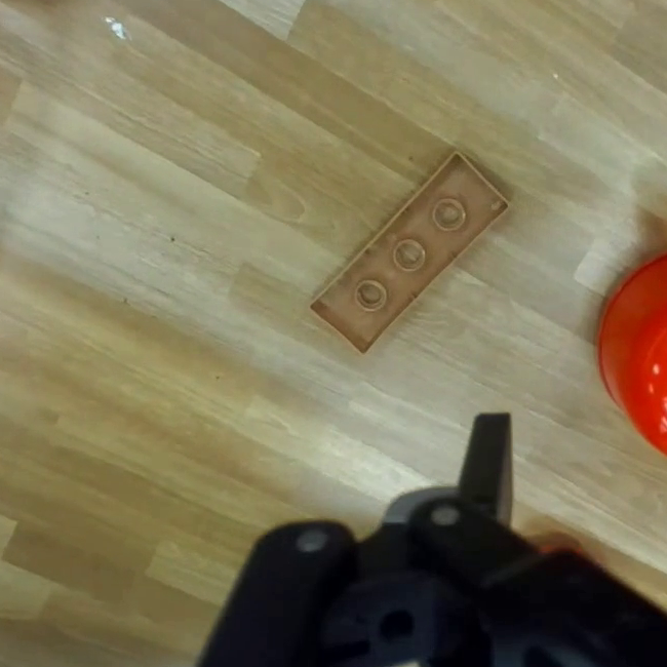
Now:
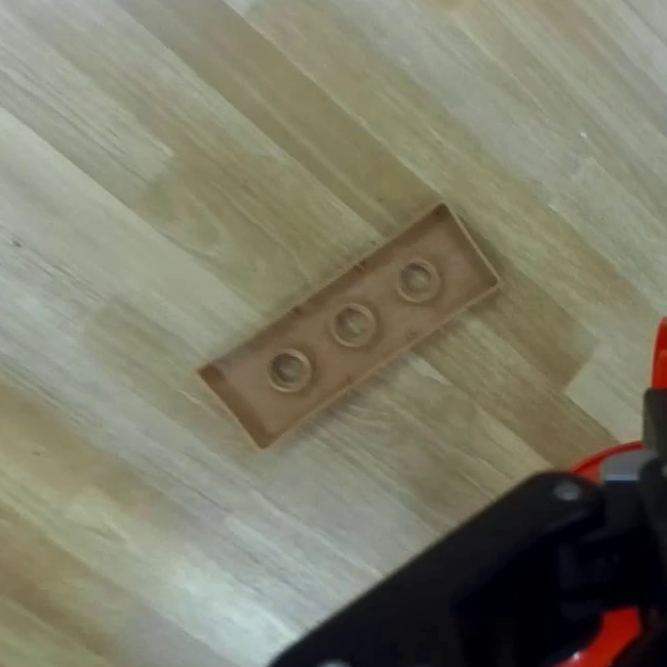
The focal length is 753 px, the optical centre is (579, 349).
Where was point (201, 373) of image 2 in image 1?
[312, 306]
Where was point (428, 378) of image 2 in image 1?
[470, 284]
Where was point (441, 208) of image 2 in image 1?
[456, 156]
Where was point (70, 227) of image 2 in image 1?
[202, 219]
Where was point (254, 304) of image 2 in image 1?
[338, 252]
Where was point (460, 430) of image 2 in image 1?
[502, 318]
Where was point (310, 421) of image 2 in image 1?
[394, 328]
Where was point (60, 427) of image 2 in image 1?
[230, 358]
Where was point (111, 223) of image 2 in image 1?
[228, 211]
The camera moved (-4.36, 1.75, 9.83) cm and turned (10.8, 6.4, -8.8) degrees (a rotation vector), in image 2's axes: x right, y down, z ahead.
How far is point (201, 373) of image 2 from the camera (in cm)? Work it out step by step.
Match in image 1: (312, 306)
Lens distortion: small
With the camera's turn undone = (312, 306) rotated by (-10.8, -6.4, 8.8) degrees = (212, 400)
Shift in y = 400 − 373 = 27 px
Pixels from centre = 400 − 349 = 51 px
Depth = (focal length × move down − pixels from centre × move ahead) / shift = (753 × 1.75 − 51 × 9.83) / 27 = (1317.75 − 501.33) / 27 = 816.42 / 27 = 30.2 cm
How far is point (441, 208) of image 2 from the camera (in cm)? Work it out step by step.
Match in image 1: (456, 156)
Lens distortion: small
With the camera's turn undone = (456, 156) rotated by (-10.8, -6.4, 8.8) degrees = (393, 276)
Shift in y = 276 − 208 = 68 px
Pixels from centre = 276 − 349 = -73 px
Depth = (focal length × move down − pixels from centre × move ahead) / shift = (753 × 1.75 − (-73) × 9.83) / 68 = (1317.75 − (-717.59)) / 68 = 2035.34 / 68 = 29.9 cm
